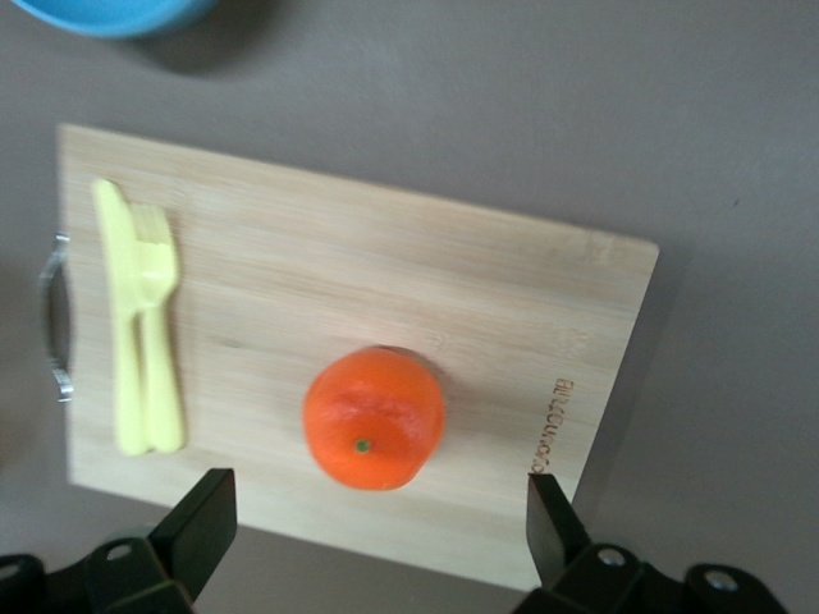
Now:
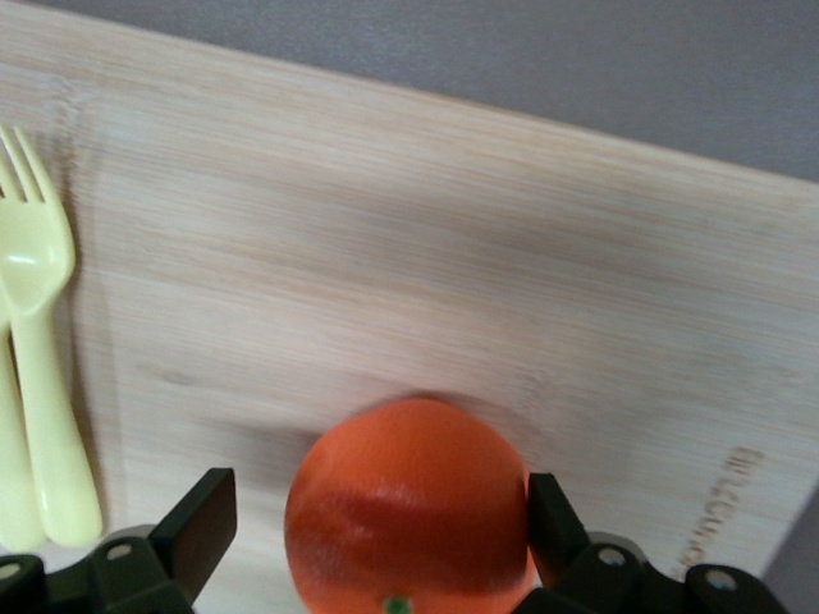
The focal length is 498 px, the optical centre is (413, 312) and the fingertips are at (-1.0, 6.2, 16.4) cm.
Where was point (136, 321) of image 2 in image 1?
[210, 310]
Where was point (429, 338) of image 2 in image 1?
[376, 316]
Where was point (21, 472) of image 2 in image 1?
[138, 404]
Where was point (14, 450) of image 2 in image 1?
[134, 391]
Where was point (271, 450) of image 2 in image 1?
[288, 388]
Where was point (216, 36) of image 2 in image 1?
[259, 155]
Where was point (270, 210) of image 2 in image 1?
[286, 246]
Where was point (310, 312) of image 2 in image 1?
[309, 303]
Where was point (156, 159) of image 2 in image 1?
[225, 219]
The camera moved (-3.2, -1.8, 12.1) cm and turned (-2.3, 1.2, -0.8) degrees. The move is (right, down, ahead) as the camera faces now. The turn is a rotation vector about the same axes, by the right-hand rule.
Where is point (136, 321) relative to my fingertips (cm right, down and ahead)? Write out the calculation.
In image 1: (210, 310)
Lens distortion: small
With the camera's turn undone = (210, 310) rotated by (2.3, -1.2, 0.8) degrees = (198, 287)
Parallax in x = 198 - 136 = 62 px
Pixels from centre = 198 - 413 = -215 px
Depth = (focal length * move right - pixels from centre * move ahead) / parallax = (498 * (-3.2) - (-215) * 12.1) / 62 = (-1593.6 - (-2601.5)) / 62 = 1007.9 / 62 = 16.3 cm
Right of the camera = (x - centre x) * depth / focal length = (136 - 413) * 16.3 / 498 = -9.1 cm
Down from the camera = (y - centre y) * depth / focal length = (321 - 312) * 16.3 / 498 = 0.3 cm
Offset = (right, down, depth) - fingertips = (-9.1, 0.3, 16.3) - (-1.0, 6.2, 16.4) = (-8.1, -5.9, -0.1) cm
Between the fingers? no
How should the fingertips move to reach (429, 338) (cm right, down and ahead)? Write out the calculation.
In image 1: (376, 316)
Lens distortion: small
With the camera's turn undone = (376, 316) rotated by (2.3, -1.2, 0.8) degrees = (366, 295)
Parallax in x = 366 - 429 = -63 px
Pixels from centre = 366 - 413 = -47 px
Depth = (focal length * move right - pixels from centre * move ahead) / parallax = (498 * (-3.2) - (-47) * 12.1) / (-63) = (-1593.6 - (-568.7)) / (-63) = -1024.9 / (-63) = 16.3 cm
Right of the camera = (x - centre x) * depth / focal length = (429 - 413) * 16.3 / 498 = 0.5 cm
Down from the camera = (y - centre y) * depth / focal length = (338 - 312) * 16.3 / 498 = 0.9 cm
Offset = (right, down, depth) - fingertips = (0.5, 0.9, 16.3) - (-1.0, 6.2, 16.4) = (1.5, -5.3, -0.1) cm
Between the fingers? no
